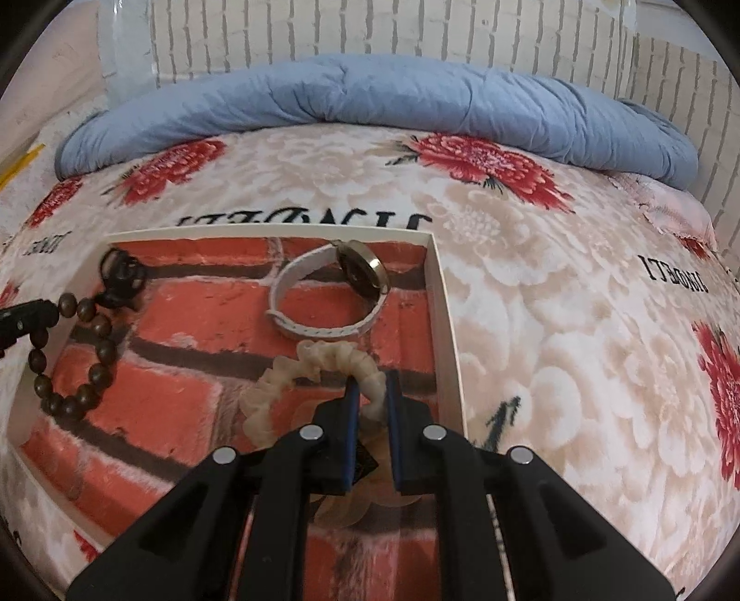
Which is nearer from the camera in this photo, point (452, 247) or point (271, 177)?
point (452, 247)

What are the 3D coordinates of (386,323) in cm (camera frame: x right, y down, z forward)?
(1.0, 1.3, 18.4)

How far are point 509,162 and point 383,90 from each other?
0.264m

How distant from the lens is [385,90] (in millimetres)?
419

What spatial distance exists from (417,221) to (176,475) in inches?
10.92

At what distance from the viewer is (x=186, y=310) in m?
0.181

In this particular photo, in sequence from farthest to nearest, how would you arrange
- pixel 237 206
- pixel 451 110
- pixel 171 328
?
pixel 451 110 > pixel 237 206 > pixel 171 328

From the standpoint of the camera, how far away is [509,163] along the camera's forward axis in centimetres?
39.1

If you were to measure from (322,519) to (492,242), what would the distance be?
0.818ft

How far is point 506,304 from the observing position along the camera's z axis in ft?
0.655

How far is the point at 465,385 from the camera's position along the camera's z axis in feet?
0.528

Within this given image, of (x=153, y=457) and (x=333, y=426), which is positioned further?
(x=153, y=457)

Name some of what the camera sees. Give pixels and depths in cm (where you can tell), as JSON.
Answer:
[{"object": "watch", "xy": [333, 291], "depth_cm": 19.9}, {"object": "black tassel", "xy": [121, 275]}, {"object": "flowery blanket", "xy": [555, 323], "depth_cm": 18.4}, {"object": "tray", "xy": [84, 362]}, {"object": "cream scrunchie", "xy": [324, 365]}]

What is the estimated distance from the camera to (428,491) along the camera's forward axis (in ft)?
0.205

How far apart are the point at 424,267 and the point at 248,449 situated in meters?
0.171

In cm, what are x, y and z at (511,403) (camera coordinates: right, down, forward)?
(8.5, 6.1, 15.1)

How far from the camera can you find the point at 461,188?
296 mm

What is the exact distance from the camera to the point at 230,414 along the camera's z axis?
137 millimetres
